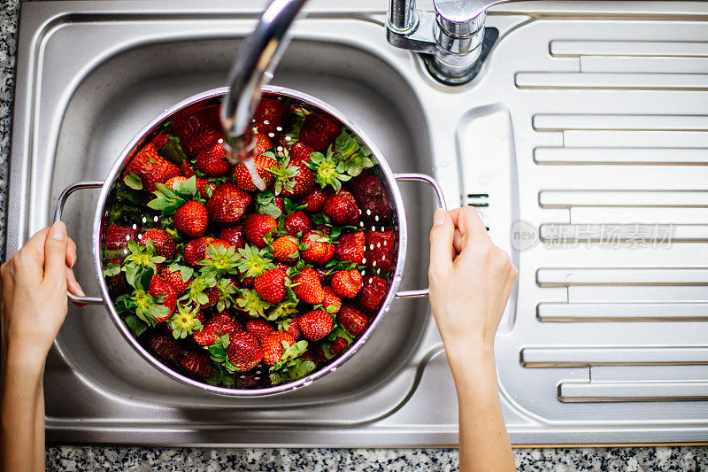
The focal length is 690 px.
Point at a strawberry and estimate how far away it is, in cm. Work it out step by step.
Pixel: (372, 199)
Opposite edges: (360, 174), (383, 225)
Span in pixels = sqrt((383 - 360)**2 + (225 - 174)**2) = 56 px
True span ~ 4.9 cm
Distance from the camera = focal length * true span / span in pixels = 690 * 4.9 / 56 = 60.4 cm
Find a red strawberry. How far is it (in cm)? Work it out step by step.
Pixel: (151, 168)
Opposite edges: (130, 160), (179, 174)
Span in pixels = sqrt((179 - 130)**2 + (174 - 160)**2) = 51 px
True span ~ 4.4 cm
Distance from the camera = focal length * true span / span in pixels = 690 * 4.4 / 51 = 59.5 cm
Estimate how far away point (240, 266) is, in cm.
59.7
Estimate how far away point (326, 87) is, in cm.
68.8
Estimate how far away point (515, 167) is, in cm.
64.6
